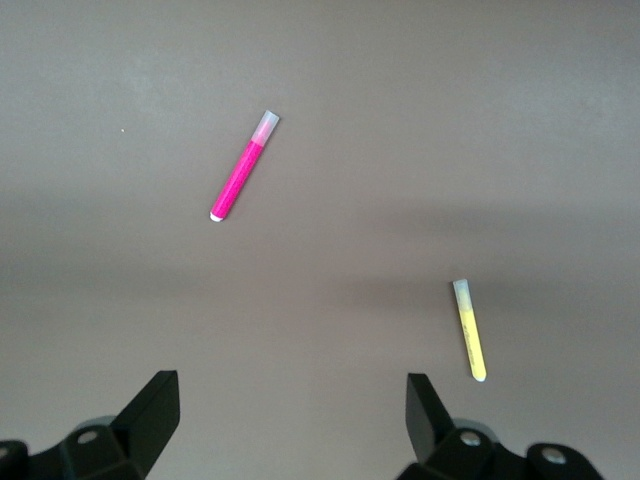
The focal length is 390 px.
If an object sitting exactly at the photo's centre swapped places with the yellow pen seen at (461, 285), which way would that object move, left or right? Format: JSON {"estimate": "right"}
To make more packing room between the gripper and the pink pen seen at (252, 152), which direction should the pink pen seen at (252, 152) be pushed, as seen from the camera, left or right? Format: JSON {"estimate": "left"}
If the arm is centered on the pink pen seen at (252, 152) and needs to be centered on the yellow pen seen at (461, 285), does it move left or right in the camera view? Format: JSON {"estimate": "right"}
